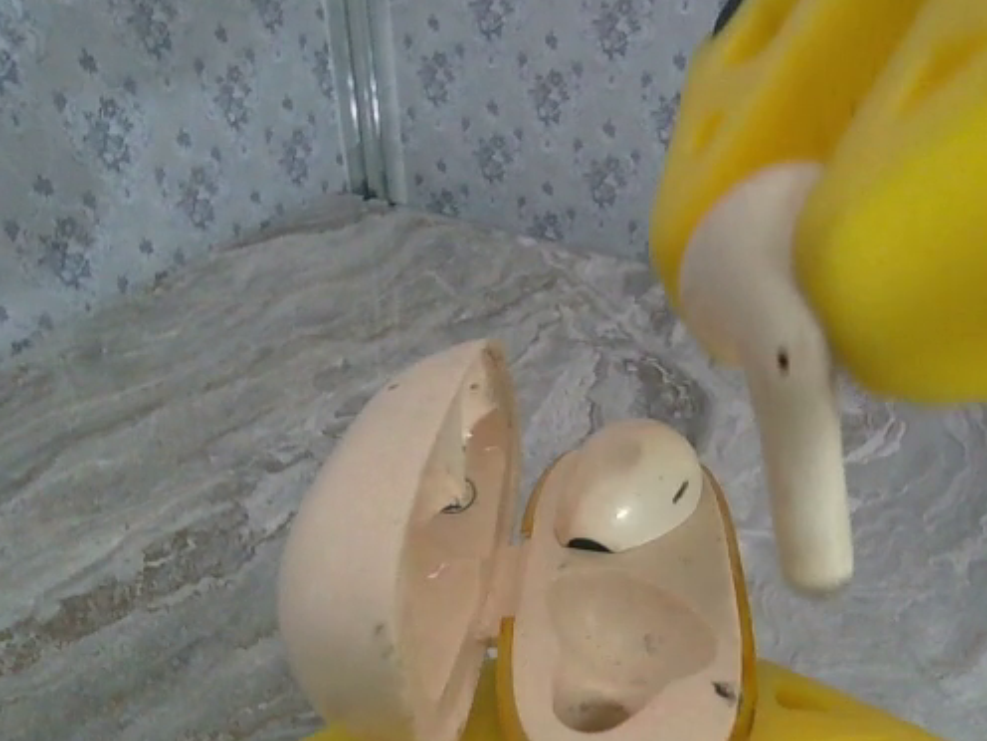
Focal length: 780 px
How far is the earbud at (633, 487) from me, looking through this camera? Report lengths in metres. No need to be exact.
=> The camera is 0.08 metres from the earbud at (633, 487).
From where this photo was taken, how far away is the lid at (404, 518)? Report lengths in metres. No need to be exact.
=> Estimated at 0.06 metres.
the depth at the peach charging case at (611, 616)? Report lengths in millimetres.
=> The camera is 71 millimetres from the peach charging case at (611, 616).
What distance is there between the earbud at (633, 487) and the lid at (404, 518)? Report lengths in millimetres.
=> 29 millimetres or so.
